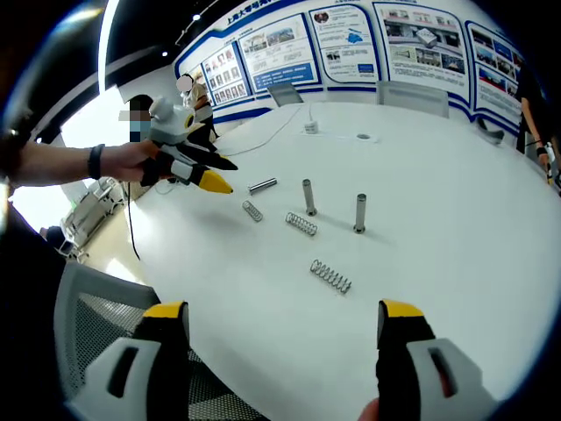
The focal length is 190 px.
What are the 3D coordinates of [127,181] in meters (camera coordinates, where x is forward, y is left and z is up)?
(0.218, 0.257, 0.060)

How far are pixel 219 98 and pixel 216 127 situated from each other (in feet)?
2.477

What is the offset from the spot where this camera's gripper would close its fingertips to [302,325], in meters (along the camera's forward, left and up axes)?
(0.039, -0.015, -0.049)

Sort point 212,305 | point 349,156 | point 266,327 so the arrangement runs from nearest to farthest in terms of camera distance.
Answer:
point 266,327
point 212,305
point 349,156

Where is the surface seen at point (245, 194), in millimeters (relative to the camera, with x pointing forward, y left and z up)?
(366, 77, 47)

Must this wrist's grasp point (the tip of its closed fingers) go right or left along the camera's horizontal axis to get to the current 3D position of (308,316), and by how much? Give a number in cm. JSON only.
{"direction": "right", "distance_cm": 2.2}

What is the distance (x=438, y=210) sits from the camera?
21.9cm

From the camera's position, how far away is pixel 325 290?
0.188 meters

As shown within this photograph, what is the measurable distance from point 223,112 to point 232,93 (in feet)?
1.834

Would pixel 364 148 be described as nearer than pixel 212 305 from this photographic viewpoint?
No

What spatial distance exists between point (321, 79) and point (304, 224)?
231.9 cm

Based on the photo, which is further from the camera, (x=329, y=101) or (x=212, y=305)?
(x=329, y=101)

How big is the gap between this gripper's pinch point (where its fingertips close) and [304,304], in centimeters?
6.7

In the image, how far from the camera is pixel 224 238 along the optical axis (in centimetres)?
28.7

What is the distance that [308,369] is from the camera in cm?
12.9

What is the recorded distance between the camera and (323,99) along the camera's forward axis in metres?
1.975

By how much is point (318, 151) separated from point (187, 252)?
0.375 metres

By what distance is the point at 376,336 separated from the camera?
5.33 inches

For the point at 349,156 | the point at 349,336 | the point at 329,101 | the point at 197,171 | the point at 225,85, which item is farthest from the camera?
the point at 225,85

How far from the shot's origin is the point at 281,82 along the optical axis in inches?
82.29

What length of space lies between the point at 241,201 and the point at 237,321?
229 millimetres

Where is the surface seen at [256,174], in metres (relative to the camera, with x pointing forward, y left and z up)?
(0.421, 0.065, 0.101)

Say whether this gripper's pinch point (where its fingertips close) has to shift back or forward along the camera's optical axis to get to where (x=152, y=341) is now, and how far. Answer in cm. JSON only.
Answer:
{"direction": "back", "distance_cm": 7.4}

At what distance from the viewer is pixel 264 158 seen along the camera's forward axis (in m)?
0.480

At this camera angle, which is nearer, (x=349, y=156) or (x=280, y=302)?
(x=280, y=302)

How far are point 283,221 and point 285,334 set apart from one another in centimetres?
16.7

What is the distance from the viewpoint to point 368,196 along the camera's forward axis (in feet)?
0.919
